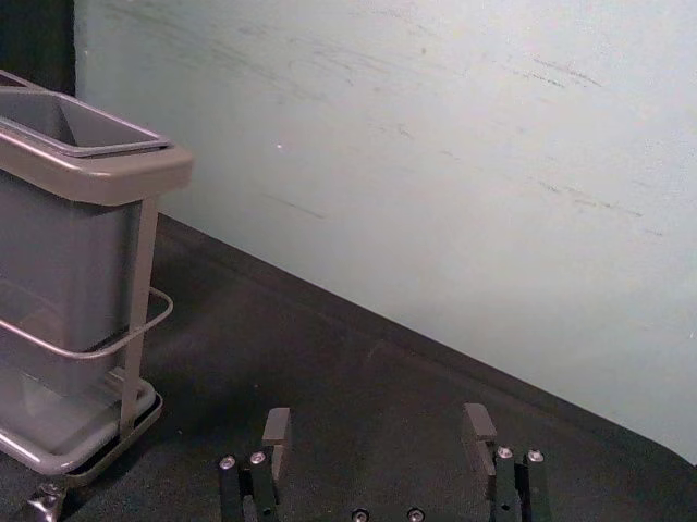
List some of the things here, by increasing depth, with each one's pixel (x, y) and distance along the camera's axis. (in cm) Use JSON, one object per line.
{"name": "gray plastic bin", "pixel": [75, 176], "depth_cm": 13.8}
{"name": "gray rolling cart", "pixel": [81, 185], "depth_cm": 13.9}

